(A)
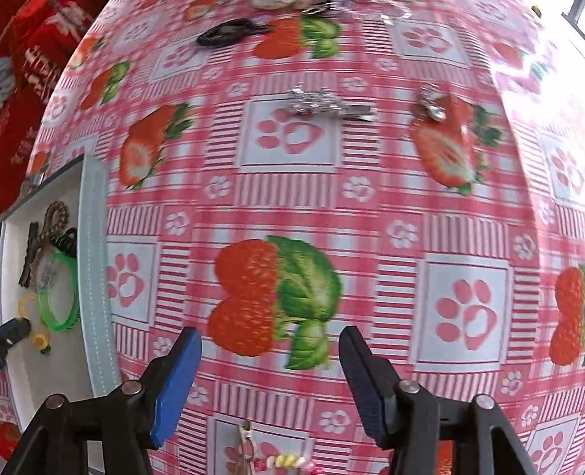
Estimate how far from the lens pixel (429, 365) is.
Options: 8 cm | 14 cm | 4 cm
14 cm
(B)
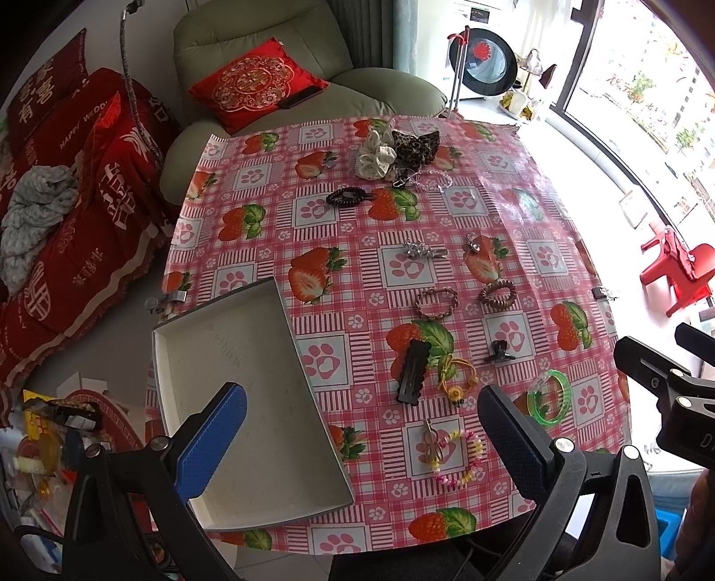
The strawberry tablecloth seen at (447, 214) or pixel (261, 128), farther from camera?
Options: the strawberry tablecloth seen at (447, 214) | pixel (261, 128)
pixel (261, 128)
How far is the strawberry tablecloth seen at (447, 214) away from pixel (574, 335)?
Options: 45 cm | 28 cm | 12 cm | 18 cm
28 cm
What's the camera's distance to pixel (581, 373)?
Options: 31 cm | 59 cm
31 cm
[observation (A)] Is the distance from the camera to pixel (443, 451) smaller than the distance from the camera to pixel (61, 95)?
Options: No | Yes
Yes
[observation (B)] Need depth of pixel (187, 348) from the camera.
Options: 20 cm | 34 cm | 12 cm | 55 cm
34 cm
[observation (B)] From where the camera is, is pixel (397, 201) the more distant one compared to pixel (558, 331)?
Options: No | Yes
Yes
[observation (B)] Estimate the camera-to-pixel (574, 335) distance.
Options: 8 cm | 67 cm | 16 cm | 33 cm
33 cm
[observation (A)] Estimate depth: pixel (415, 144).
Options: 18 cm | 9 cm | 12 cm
18 cm
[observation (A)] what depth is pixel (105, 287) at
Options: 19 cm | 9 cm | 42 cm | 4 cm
19 cm
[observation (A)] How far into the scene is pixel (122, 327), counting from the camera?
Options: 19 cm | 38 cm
19 cm
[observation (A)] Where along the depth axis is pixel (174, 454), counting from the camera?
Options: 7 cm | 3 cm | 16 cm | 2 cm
16 cm
